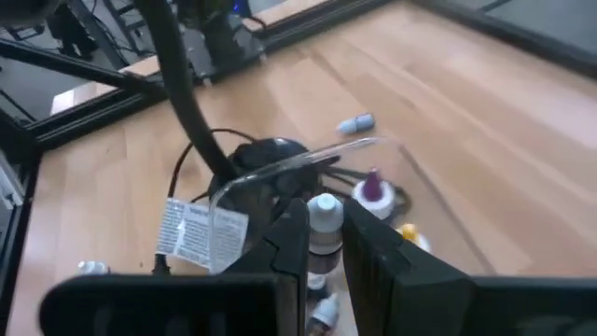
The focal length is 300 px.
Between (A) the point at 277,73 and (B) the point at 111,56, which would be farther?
(B) the point at 111,56

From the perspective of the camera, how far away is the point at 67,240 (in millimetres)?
371

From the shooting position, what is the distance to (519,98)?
372 millimetres

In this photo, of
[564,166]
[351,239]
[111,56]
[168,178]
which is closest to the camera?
[351,239]

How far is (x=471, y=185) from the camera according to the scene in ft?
1.015

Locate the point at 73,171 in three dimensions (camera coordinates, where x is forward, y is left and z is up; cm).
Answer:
(45.7, 33.9, -0.6)

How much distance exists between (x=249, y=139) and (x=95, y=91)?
15.25 inches

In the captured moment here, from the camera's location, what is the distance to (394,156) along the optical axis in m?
0.354

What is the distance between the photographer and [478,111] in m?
0.373

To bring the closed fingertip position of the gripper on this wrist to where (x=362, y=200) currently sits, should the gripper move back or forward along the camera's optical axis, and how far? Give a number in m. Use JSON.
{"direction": "forward", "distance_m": 0.101}

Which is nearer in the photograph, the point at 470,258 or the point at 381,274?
the point at 381,274

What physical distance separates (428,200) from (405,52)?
0.929ft

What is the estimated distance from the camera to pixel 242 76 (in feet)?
1.747

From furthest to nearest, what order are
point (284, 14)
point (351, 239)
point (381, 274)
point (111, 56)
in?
point (111, 56) → point (284, 14) → point (351, 239) → point (381, 274)

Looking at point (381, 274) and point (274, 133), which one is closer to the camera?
point (381, 274)

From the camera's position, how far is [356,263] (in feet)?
0.267

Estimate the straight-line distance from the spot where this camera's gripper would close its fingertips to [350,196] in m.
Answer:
0.222

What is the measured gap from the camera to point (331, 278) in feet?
0.897

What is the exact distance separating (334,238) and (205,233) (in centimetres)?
21.8

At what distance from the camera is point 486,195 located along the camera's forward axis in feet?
0.982

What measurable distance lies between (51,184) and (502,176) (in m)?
0.594

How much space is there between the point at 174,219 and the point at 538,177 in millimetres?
369

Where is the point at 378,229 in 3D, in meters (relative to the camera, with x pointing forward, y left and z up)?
(0.080, -0.022, -0.016)

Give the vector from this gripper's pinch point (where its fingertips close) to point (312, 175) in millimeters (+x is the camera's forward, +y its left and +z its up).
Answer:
(204, -6, 11)

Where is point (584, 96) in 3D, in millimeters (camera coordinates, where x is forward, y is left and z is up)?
(353, -340, 83)

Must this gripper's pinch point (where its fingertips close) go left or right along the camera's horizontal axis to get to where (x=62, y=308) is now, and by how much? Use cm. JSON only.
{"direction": "left", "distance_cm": 3.9}

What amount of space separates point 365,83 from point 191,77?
0.288 metres
